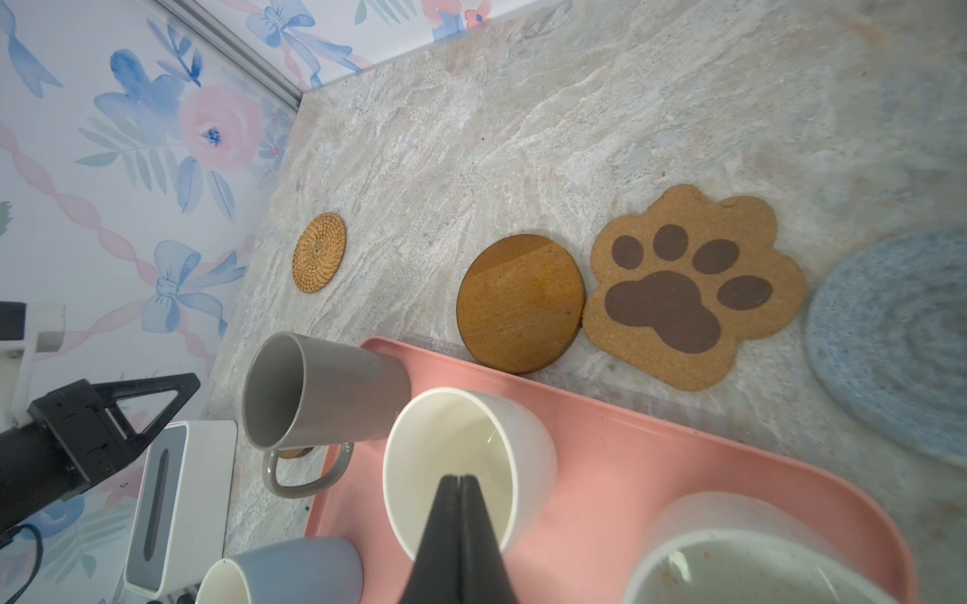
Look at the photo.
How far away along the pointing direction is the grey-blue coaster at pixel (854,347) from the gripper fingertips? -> about 8.0 cm
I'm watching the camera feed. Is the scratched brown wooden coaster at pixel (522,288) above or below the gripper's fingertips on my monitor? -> above
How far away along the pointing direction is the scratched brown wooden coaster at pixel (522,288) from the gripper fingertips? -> about 18.9 cm
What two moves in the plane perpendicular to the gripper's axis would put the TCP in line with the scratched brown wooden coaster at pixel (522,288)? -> 5.5 cm right, 2.8 cm down
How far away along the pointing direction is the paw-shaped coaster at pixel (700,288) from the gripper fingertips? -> about 13.0 cm
